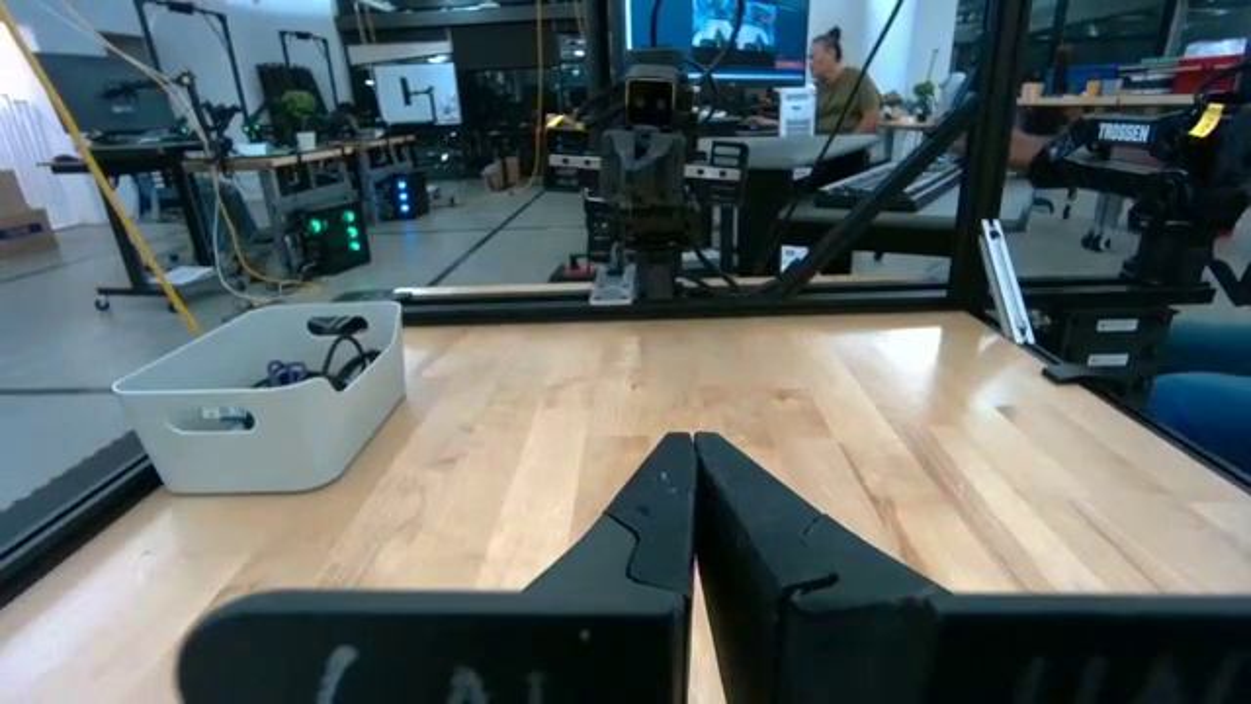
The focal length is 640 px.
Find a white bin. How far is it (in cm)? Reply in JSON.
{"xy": [315, 421], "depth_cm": 41.9}
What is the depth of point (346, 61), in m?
5.221
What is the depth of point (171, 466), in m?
0.419
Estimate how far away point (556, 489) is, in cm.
43.0
